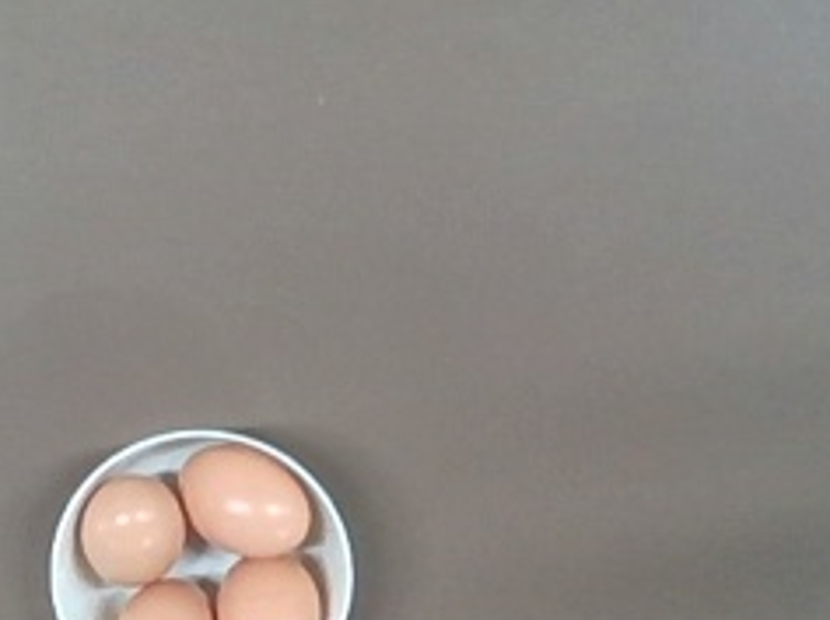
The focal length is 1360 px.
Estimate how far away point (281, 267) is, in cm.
56.1
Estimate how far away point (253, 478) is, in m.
0.535
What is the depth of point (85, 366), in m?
0.567
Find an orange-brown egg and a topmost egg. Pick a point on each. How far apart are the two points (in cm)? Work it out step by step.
Orange-brown egg: pixel (131, 516), depth ≈ 53.1 cm
Topmost egg: pixel (243, 499), depth ≈ 53.3 cm
Gap across the image ≈ 4.4 cm
Depth gap = 53.3 − 53.1 = 0.2 cm
Distance = √(gap across the image² + depth gap²) = √(4.4² + 0.2²) = 4.4 cm
